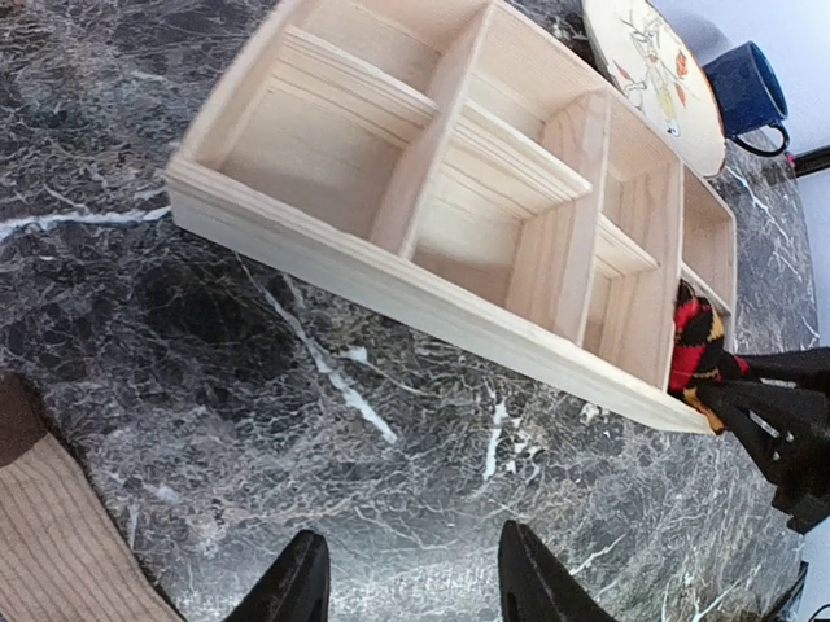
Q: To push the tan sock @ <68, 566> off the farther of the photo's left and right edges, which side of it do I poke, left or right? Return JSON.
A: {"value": "left"}
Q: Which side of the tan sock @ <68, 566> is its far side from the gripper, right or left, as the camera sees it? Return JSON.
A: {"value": "left"}
